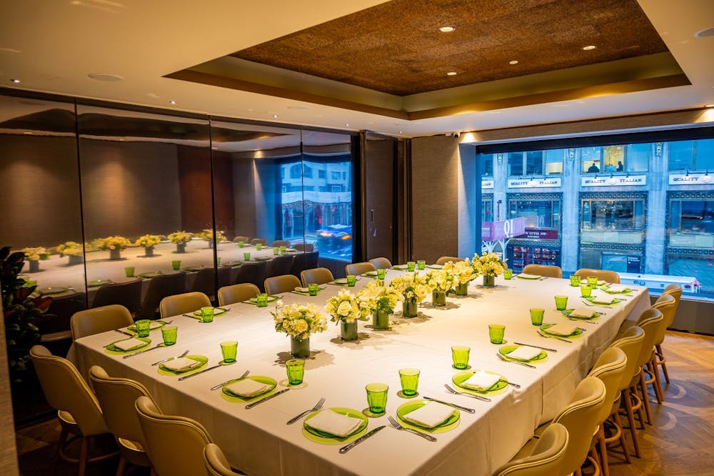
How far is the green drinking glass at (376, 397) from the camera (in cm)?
204.5
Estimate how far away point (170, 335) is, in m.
3.020
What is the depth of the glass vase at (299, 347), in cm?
276.2
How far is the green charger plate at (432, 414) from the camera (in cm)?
199.0
